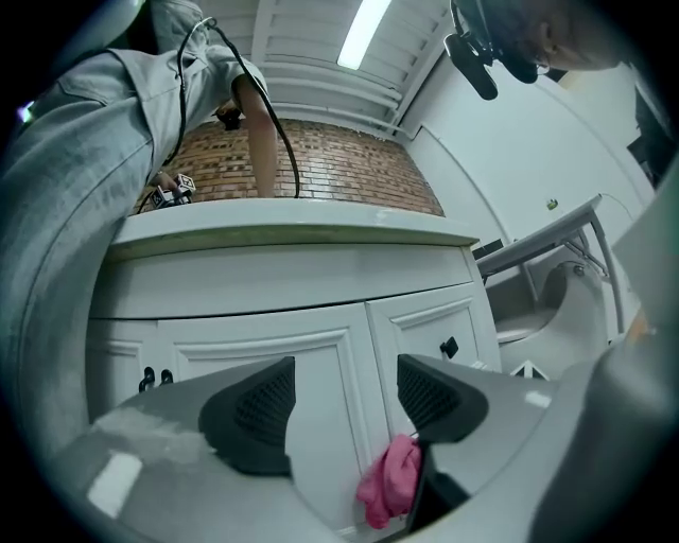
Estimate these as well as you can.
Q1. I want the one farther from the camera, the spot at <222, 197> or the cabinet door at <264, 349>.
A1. The spot at <222, 197>.

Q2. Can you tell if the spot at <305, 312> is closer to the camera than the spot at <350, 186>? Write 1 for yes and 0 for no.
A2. 1

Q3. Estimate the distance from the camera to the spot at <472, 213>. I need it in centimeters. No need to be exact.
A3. About 103 centimetres.

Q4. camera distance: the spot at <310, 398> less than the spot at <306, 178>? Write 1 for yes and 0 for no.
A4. 1

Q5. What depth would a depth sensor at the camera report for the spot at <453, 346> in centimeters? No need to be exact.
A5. About 23 centimetres.

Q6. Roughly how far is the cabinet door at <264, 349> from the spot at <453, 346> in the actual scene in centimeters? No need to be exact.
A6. About 29 centimetres.

